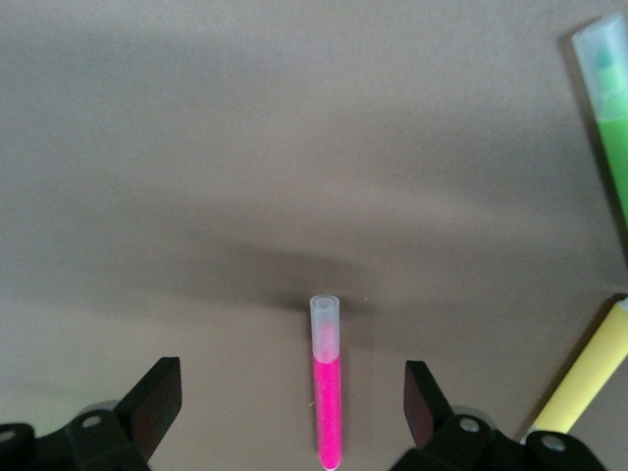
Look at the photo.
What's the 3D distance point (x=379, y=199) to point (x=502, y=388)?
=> 13.7 centimetres
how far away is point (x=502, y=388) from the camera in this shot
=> 21.8 centimetres
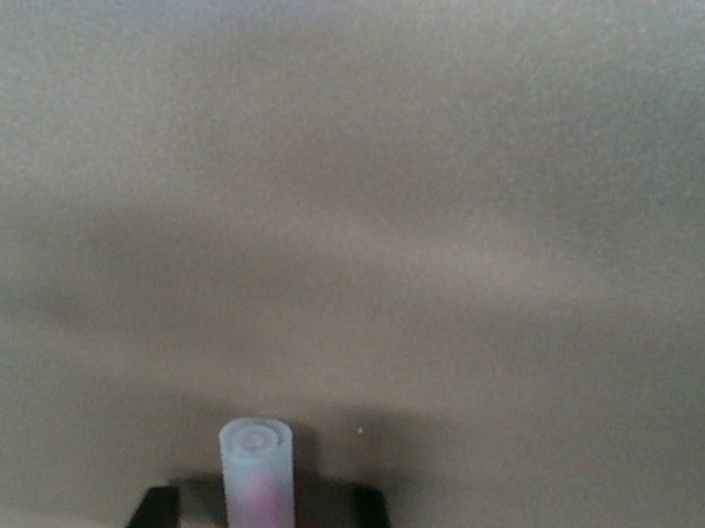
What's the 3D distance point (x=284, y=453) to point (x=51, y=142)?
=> 7.7 centimetres
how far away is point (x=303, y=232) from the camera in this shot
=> 12.4 centimetres
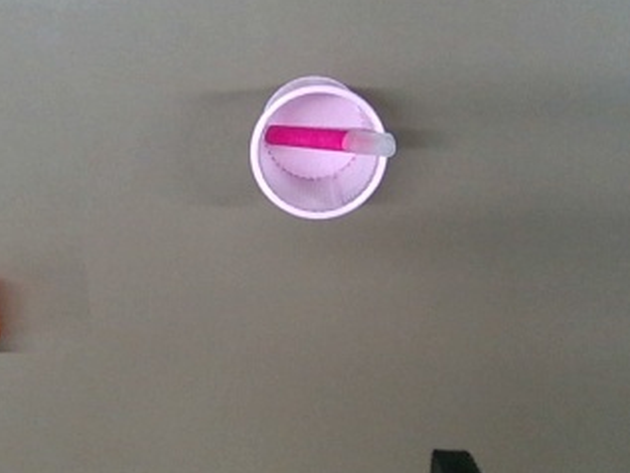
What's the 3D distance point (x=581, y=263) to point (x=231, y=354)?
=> 29.6 centimetres
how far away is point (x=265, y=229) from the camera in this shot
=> 62.4 centimetres
